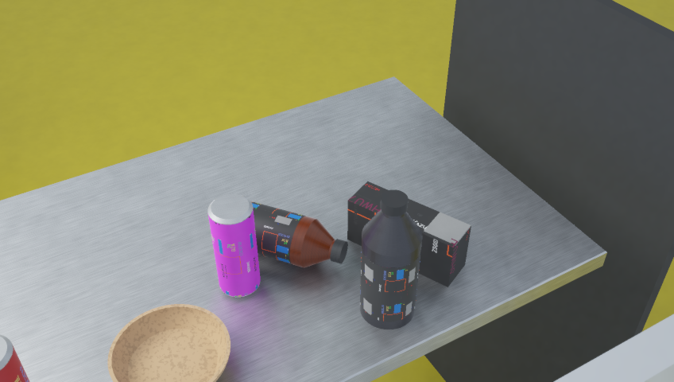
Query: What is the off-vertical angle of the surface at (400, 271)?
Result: ~0 deg
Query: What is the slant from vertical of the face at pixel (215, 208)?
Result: ~88 deg
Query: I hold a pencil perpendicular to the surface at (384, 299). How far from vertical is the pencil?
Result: ~90 deg
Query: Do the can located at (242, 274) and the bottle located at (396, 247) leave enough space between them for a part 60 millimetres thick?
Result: yes
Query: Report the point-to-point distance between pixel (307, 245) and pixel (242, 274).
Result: ~89 millimetres
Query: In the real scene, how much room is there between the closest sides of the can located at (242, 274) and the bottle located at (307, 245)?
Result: ~12 millimetres
